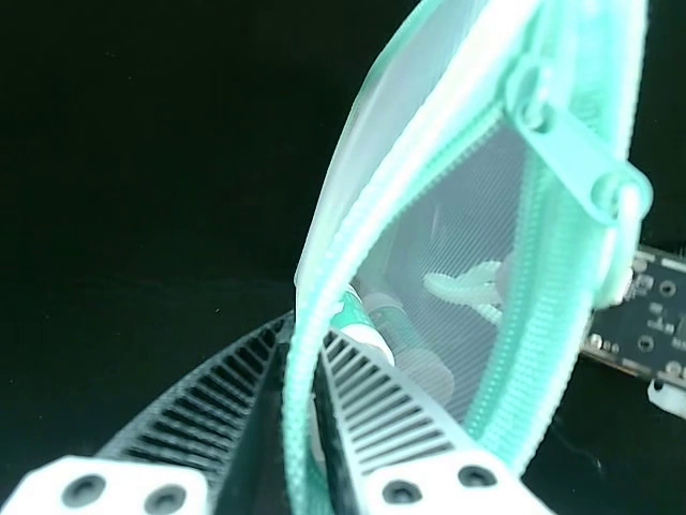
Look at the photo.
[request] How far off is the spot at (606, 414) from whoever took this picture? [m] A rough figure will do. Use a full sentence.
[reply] The depth of the spot at (606, 414) is 0.25 m.
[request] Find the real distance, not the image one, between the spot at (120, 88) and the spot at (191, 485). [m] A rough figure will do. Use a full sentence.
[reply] Between the spot at (120, 88) and the spot at (191, 485), the distance is 0.25 m.
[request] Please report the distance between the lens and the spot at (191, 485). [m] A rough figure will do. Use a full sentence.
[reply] Looking through the camera, the spot at (191, 485) is about 0.07 m away.
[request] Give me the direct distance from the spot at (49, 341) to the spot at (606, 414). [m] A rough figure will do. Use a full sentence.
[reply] The estimated distance from the spot at (606, 414) to the spot at (49, 341) is 0.30 m.
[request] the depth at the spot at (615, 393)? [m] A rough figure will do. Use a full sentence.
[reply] From where the picture was taken, the spot at (615, 393) is about 0.25 m away.
